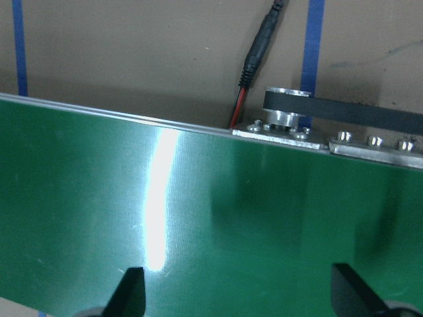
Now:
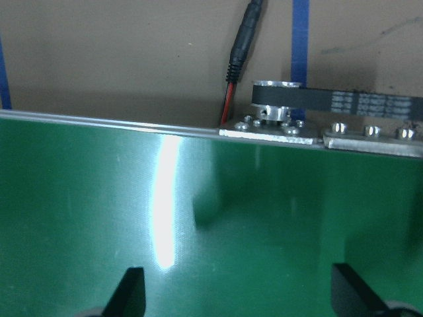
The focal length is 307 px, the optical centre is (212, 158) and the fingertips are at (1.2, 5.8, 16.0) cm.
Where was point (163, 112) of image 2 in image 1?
[176, 111]
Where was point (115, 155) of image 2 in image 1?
[123, 146]
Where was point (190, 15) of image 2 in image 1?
[210, 21]
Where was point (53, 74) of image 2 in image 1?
[71, 67]
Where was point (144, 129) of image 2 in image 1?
[156, 123]
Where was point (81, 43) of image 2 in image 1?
[102, 39]
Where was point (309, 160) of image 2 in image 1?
[315, 163]
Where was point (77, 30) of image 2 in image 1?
[98, 27]
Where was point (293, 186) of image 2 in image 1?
[297, 186]
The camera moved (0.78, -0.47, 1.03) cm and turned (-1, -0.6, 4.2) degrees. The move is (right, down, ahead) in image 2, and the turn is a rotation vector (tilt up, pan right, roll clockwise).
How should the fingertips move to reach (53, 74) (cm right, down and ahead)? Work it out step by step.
Match in image 1: (71, 67)
Lens distortion: small
Corrected for the turn = (71, 67) rotated by (1, 0.6, -4.2) degrees = (68, 72)
Disparity in x = 68 - 53 = 15 px
Pixels from centre = 68 - 212 = -144 px
Depth = (focal length · move right - pixels from centre · move ahead) / disparity = (307 · 0.78 - (-144) · 1.03) / 15 = (239.46 - (-148.32)) / 15 = 387.78 / 15 = 25.9 cm
Right of the camera = (x - centre x) · depth / focal length = (53 - 212) · 25.9 / 307 = -13.4 cm
Down from the camera = (y - centre y) · depth / focal length = (74 - 158) · 25.9 / 307 = -7.1 cm
From the fingertips = (right, down, depth) - fingertips = (-13.4, -7.1, 25.9) - (1.2, 5.8, 16.0) = (-14.6, -12.9, 9.9) cm
Between the fingers? no
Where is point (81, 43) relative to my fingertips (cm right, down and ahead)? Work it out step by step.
Match in image 1: (102, 39)
Lens distortion: small
Corrected for the turn = (102, 39) rotated by (1, 0.6, -4.2) degrees = (96, 42)
Disparity in x = 96 - 81 = 15 px
Pixels from centre = 96 - 212 = -116 px
Depth = (focal length · move right - pixels from centre · move ahead) / disparity = (307 · 0.78 - (-116) · 1.03) / 15 = (239.46 - (-119.48)) / 15 = 358.94 / 15 = 23.9 cm
Right of the camera = (x - centre x) · depth / focal length = (81 - 212) · 23.9 / 307 = -10.2 cm
Down from the camera = (y - centre y) · depth / focal length = (43 - 158) · 23.9 / 307 = -9.0 cm
From the fingertips = (right, down, depth) - fingertips = (-10.2, -9.0, 23.9) - (1.2, 5.8, 16.0) = (-11.4, -14.8, 7.9) cm
Between the fingers? no
